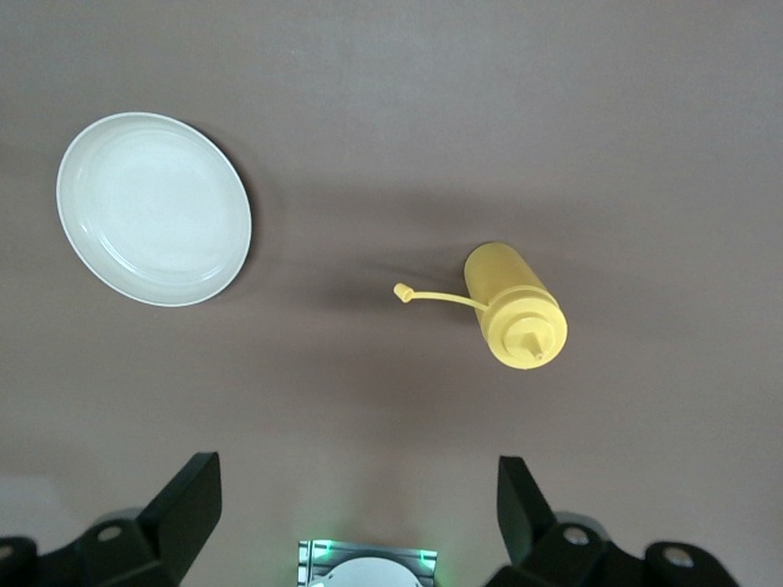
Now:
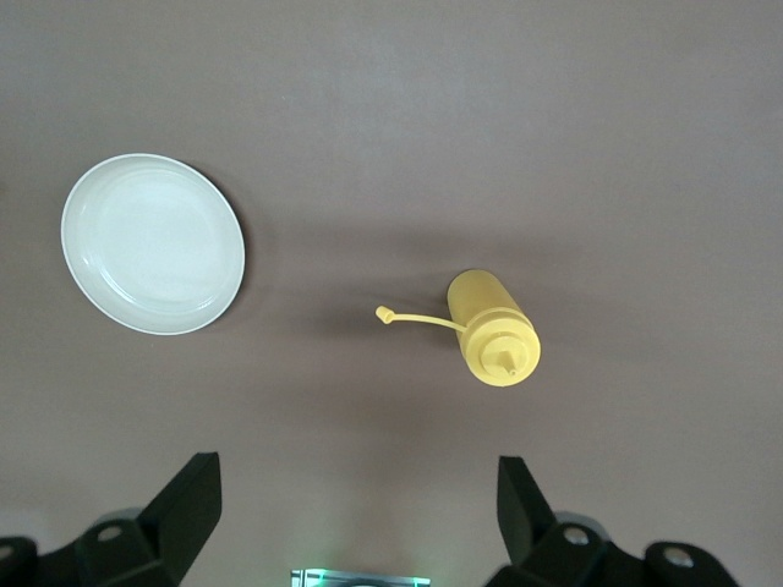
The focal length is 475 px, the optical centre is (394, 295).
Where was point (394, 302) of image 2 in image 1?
[409, 276]
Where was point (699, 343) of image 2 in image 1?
[726, 323]
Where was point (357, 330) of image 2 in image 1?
[370, 304]
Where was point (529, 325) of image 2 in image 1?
[555, 305]
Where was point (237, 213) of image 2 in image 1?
[243, 178]
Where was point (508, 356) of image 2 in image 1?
[533, 338]
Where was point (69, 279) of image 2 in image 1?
[67, 246]
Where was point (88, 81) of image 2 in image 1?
[80, 30]
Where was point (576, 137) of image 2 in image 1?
[610, 100]
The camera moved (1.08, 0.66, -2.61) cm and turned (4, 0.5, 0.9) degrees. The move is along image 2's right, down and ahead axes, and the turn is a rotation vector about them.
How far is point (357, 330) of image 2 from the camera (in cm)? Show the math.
In image 1: (370, 304)
Lens distortion: small
Without the rotation = (370, 304) rotated by (-4, -0.5, -0.9) degrees = (366, 338)
Shift in x = 366 - 357 = 9 px, too small to triangulate
Depth ≈ 55.8 cm
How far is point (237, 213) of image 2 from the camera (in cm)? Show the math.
In image 1: (243, 178)
Lens distortion: small
Without the rotation = (243, 178) rotated by (-4, -0.5, -0.9) degrees = (239, 215)
Shift in x = 239 - 237 = 2 px, too small to triangulate
Depth ≈ 52.1 cm
